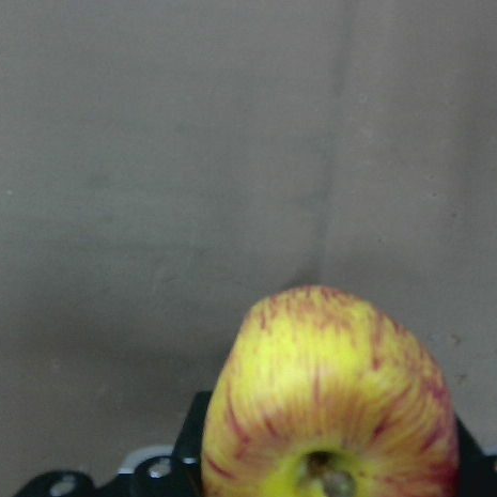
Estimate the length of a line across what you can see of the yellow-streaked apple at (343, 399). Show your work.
True span ≈ 5.8 cm
Edge pixels: (211, 399), (450, 399)
Span in the image = 450 − 211 = 239 px
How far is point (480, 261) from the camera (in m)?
0.171
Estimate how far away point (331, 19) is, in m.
0.163
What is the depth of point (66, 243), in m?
0.168
